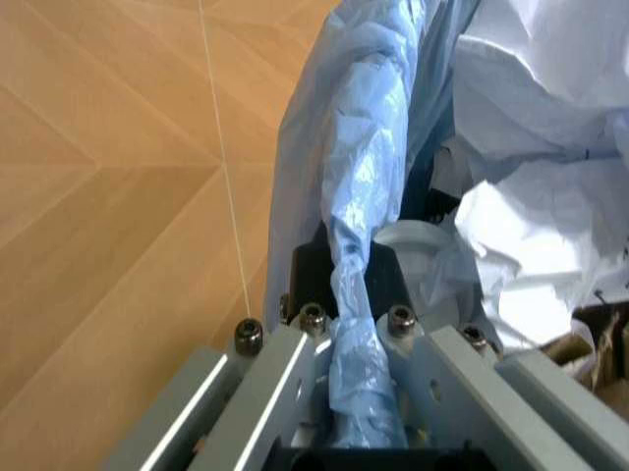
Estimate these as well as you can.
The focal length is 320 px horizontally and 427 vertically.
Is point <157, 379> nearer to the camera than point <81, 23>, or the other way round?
Should be point <157, 379>.
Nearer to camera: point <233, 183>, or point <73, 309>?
It looks like point <73, 309> is nearer.
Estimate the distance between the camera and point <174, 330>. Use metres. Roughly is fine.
Somewhere near 0.42 m.
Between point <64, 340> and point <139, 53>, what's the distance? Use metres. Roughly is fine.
They're about 0.44 m apart.
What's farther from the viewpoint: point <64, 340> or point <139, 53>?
Farther: point <139, 53>
